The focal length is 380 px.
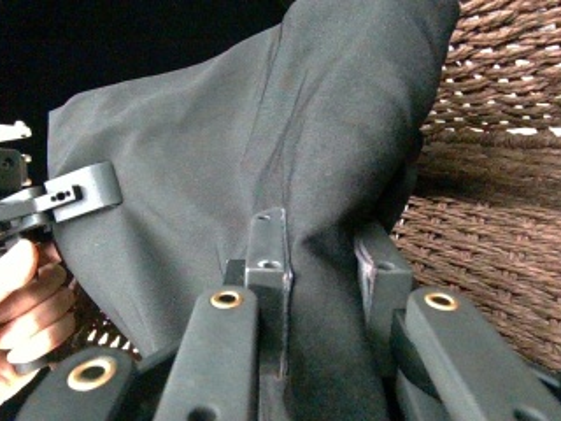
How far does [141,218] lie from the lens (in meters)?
0.20

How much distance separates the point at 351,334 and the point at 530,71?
17.8 centimetres

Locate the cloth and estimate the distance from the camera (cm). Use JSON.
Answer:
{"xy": [253, 132], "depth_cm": 16.5}

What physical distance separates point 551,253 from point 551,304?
0.086ft

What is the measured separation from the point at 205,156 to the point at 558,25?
163 mm

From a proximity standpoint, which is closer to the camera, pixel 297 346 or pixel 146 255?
pixel 297 346

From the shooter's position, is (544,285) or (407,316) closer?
(407,316)

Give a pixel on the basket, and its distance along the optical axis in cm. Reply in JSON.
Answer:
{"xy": [533, 176], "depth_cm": 21.6}

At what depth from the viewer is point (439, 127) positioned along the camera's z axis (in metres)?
0.27

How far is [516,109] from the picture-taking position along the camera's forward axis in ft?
0.71

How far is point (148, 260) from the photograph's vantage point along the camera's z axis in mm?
188

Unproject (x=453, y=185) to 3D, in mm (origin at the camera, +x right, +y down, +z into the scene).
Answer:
(111, -16, 247)

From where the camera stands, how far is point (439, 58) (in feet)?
0.34

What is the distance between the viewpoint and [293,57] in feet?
0.48

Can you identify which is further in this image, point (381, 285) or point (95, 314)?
point (95, 314)

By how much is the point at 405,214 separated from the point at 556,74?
11.4cm

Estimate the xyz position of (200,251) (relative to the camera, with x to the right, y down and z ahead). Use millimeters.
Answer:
(-38, 19, 180)

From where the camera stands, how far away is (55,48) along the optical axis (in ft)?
3.10

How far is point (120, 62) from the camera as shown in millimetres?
1020
